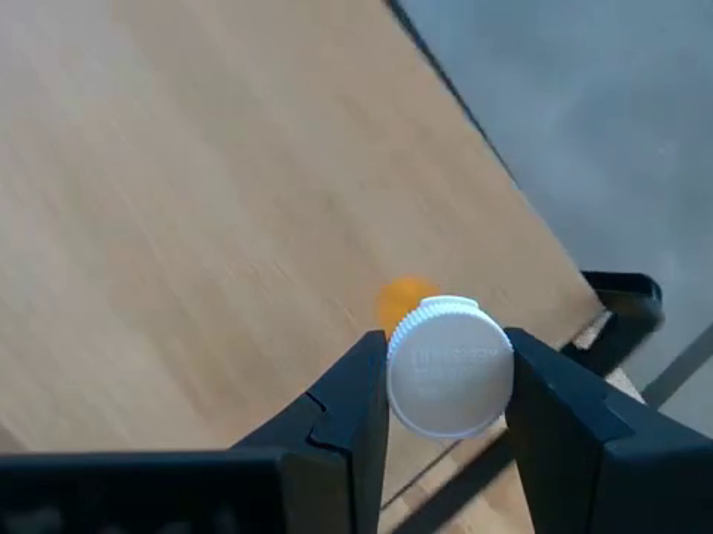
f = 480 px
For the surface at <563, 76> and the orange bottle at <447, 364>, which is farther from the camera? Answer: The surface at <563, 76>, I'd say.
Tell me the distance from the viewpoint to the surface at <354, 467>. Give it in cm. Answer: Estimated at 6.3 centimetres.
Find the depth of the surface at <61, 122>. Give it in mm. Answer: 167 millimetres.
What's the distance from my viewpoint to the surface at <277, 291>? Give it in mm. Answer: About 175 millimetres.
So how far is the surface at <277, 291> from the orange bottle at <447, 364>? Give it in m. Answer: Approximately 0.098 metres.
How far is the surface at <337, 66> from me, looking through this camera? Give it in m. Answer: 0.175 metres or so.
